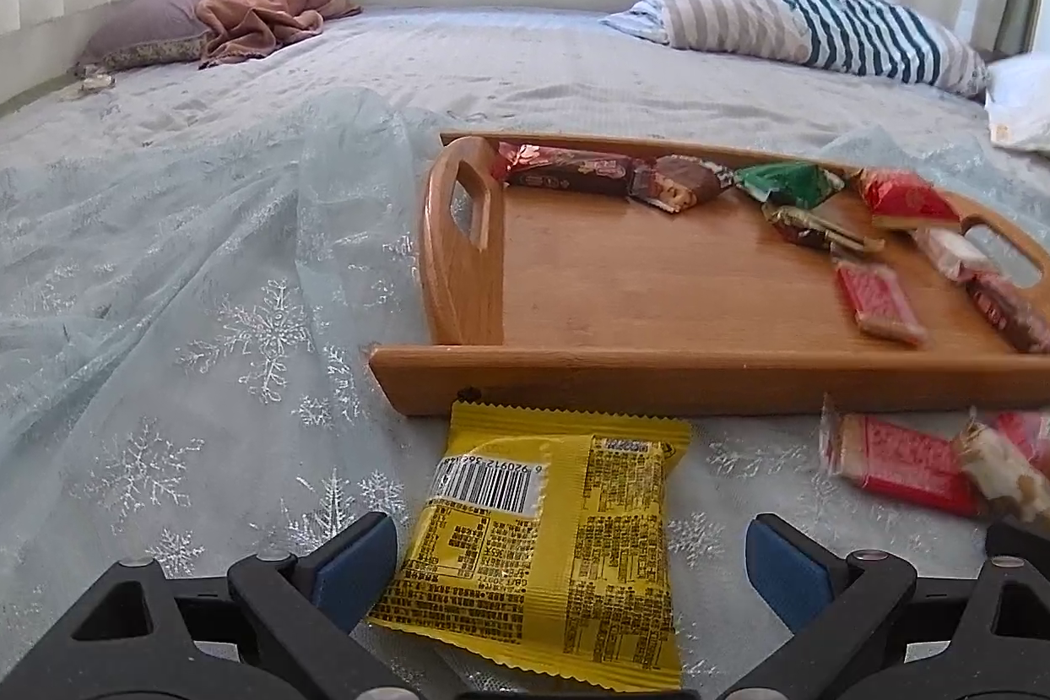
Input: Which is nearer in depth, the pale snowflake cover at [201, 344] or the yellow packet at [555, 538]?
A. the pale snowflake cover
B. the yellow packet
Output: B
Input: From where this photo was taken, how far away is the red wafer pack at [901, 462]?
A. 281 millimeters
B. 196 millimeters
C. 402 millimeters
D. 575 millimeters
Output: B
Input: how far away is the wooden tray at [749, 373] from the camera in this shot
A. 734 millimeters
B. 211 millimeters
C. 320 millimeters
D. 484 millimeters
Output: B
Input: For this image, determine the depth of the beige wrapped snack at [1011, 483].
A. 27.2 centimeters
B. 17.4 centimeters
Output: B
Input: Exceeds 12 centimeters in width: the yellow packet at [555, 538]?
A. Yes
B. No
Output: B
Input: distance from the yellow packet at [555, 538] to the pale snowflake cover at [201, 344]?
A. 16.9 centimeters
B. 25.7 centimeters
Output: A
